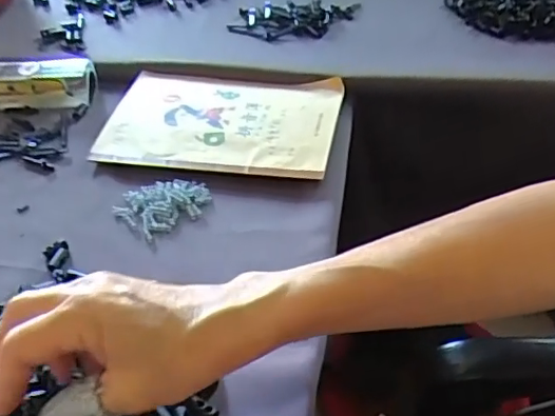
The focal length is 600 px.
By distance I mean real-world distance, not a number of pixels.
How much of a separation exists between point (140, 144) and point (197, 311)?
28.4 cm

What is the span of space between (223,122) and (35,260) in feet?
0.676

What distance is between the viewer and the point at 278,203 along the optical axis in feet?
1.595

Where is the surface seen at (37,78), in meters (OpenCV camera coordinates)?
(-0.240, -0.129, 0.603)

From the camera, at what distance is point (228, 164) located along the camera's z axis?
511 millimetres

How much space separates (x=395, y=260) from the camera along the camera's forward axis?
30.6cm

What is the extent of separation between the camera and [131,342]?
266 millimetres

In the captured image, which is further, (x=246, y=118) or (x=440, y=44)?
(x=440, y=44)

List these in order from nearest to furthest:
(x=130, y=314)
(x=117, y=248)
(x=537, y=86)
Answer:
(x=130, y=314) < (x=117, y=248) < (x=537, y=86)

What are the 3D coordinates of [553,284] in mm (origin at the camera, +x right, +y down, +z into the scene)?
(150, 42, 323)

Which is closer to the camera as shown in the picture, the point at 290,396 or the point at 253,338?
the point at 253,338

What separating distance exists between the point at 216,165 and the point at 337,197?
11.0cm

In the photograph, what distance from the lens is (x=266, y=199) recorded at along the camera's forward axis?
1.608ft

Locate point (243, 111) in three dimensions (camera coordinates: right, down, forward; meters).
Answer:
(-0.032, -0.090, 0.564)

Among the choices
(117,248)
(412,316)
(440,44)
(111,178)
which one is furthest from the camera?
(440,44)

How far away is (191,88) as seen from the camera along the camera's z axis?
598 mm

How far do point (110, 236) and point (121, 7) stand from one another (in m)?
0.387

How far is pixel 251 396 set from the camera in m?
0.351

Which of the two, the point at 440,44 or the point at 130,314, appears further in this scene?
the point at 440,44

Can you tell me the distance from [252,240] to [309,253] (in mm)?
45

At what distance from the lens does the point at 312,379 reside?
36.2 centimetres

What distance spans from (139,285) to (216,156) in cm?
24.5

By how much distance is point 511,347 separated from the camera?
0.406 meters
